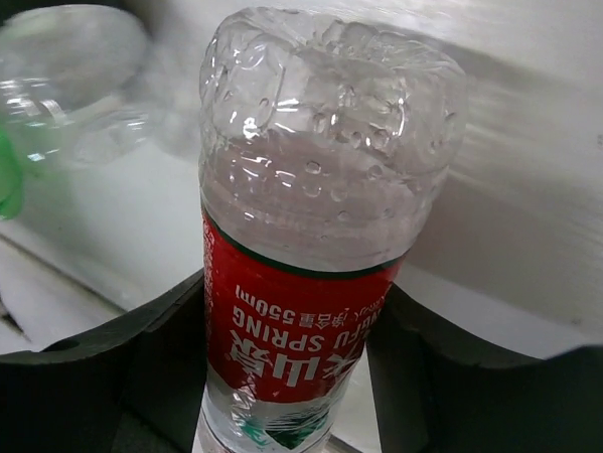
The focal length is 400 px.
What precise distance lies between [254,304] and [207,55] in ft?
0.349

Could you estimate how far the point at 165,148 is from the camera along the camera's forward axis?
0.631 ft

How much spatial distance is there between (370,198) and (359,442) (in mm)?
188

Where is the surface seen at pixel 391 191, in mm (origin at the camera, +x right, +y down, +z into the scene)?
(18, -7, 81)

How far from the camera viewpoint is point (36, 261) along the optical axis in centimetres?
32.1

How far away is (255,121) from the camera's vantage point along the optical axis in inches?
3.21

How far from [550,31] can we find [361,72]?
0.061 meters

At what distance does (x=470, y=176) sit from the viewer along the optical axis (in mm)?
128

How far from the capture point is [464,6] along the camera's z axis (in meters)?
0.109

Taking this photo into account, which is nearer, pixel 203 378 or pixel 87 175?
pixel 203 378

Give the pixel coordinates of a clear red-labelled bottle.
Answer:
(308, 217)

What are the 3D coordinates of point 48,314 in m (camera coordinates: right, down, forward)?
(-0.226, 0.079, 0.352)

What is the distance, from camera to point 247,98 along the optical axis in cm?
8.3

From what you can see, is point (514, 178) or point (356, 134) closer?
point (356, 134)

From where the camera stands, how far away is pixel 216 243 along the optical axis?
0.300ft

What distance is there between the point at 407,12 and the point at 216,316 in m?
0.104

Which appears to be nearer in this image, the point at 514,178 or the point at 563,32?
the point at 563,32

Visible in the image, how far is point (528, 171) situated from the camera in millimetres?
120
